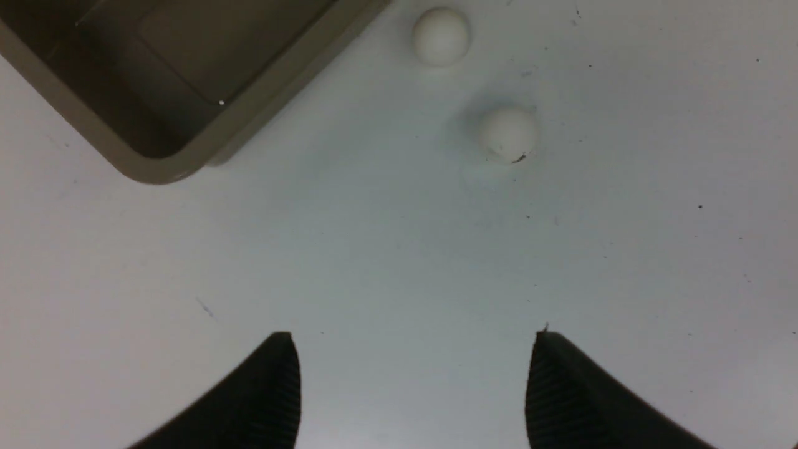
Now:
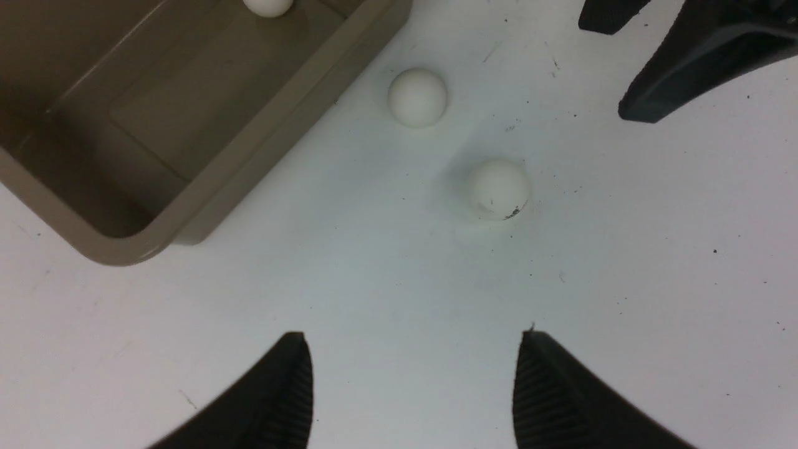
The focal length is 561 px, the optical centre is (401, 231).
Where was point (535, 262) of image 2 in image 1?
[537, 207]
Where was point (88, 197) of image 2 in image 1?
[119, 114]
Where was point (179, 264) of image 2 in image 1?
[202, 183]
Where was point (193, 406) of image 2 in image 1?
[209, 314]
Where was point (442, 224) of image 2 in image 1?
[453, 165]
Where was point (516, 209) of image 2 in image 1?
[523, 155]
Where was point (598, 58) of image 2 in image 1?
[621, 9]
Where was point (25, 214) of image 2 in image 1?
[54, 124]
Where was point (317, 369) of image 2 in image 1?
[327, 290]
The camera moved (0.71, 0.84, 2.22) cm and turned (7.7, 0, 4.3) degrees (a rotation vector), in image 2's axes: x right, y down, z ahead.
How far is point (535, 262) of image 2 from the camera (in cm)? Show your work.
In image 1: (537, 207)
Lens distortion: small
Without the rotation = (537, 207) rotated by (-7.7, 0, -4.3) degrees = (538, 272)
Parallax in y = 272 - 262 = 10 px
Pixels from centre = 272 - 231 = 41 px
Depth = (focal length * move down - pixels from centre * move ahead) / parallax = (561 * 0.84 - 41 * 2.22) / 10 = (471.24 - 91.02) / 10 = 380.22 / 10 = 38.0 cm
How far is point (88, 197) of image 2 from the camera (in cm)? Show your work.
In image 1: (119, 114)
Lens distortion: small
Without the rotation = (119, 114) rotated by (-7.7, 0, -4.3) degrees = (118, 212)
Parallax in x = 118 - 88 = 30 px
Pixels from centre = 118 - 401 = -283 px
Depth = (focal length * move right - pixels from centre * move ahead) / parallax = (561 * 0.71 - (-283) * 2.22) / 30 = (398.31 - (-628.26)) / 30 = 1026.57 / 30 = 34.2 cm
